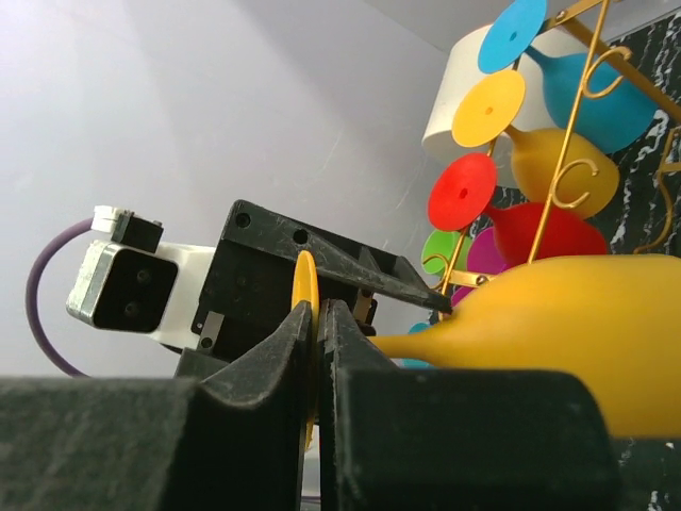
Q: Taking the point at (108, 310) as the reference, how far behind it is the point at (348, 293) in depth in inches?
A: 1.5
Q: Calculate the distance from the point at (348, 293) to the point at (376, 285). (Unit: inches)
A: 2.2
Q: what is distance of the point at (485, 427) to the camera
(Unit: inches)
A: 1.2
Q: Does the gap between the lens and the point at (376, 285) exceed 3.6 inches?
A: yep
Q: How far does the camera sit from the point at (306, 132) in inches?
A: 33.1
Q: Calculate the distance from the point at (306, 132) to the point at (202, 379). (Unit: inches)
A: 33.5
Q: Which is further off, the point at (202, 379) or the point at (581, 244)?
A: point at (581, 244)
